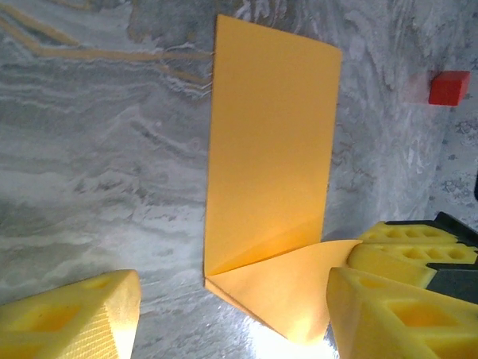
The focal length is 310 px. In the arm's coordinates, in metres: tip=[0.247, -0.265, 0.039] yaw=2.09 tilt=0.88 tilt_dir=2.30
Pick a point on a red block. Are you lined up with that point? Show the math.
Red block: pixel (449, 87)
Where the gripper would land, going straight down: (174, 254)
Offset right in the picture ≈ 0.386 m
Offset up in the picture ≈ 0.047 m
Picture right, in the arm's axes = (cos(yaw), sin(yaw)) = (cos(2.09), sin(2.09)) = (-0.496, 0.868)
Picture up, in the arm's axes = (-sin(yaw), cos(yaw)) = (-0.868, -0.496)
Move = offset right * picture right + offset up * picture up = 0.386 * (-0.496, 0.868) + 0.047 * (-0.868, -0.496) = (-0.232, 0.312) m
Target = tip + move = (0.247, -0.265) + (-0.232, 0.312) = (0.015, 0.047) m
Length of the move = sqrt((-0.232)^2 + 0.312^2) = 0.389 m
Lined up (within 0.02 m)? 0.389 >= 0.02, so no
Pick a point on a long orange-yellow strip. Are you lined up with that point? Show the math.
Long orange-yellow strip: pixel (275, 136)
Where the gripper would land, going straight down: (174, 254)
Offset right in the picture ≈ 0.060 m
Offset up in the picture ≈ 0.034 m
Picture right, in the arm's axes = (cos(yaw), sin(yaw)) = (cos(2.09), sin(2.09)) = (-0.496, 0.868)
Picture up, in the arm's axes = (-sin(yaw), cos(yaw)) = (-0.868, -0.496)
Move = offset right * picture right + offset up * picture up = 0.060 * (-0.496, 0.868) + 0.034 * (-0.868, -0.496) = (-0.059, 0.035) m
Target = tip + move = (0.247, -0.265) + (-0.059, 0.035) = (0.188, -0.230) m
Length of the move = sqrt((-0.059)^2 + 0.035^2) = 0.069 m
Lined up (within 0.02 m)? 0.069 >= 0.02, so no
